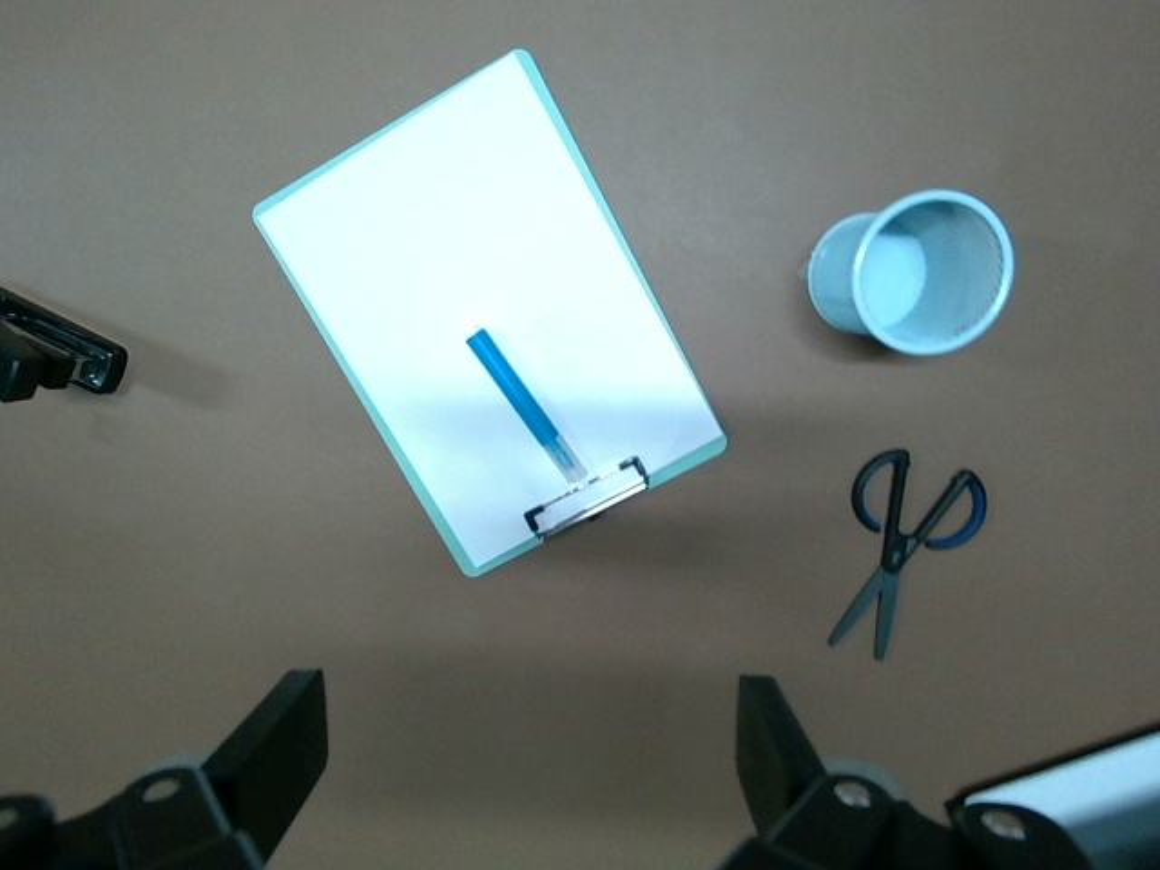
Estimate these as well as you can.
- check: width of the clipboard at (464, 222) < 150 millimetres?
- no
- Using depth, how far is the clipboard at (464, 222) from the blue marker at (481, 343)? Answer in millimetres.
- Somewhere around 85 millimetres.
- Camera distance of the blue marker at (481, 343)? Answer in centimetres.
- I'd estimate 48.9 centimetres.
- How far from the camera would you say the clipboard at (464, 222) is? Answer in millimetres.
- It's about 486 millimetres away.
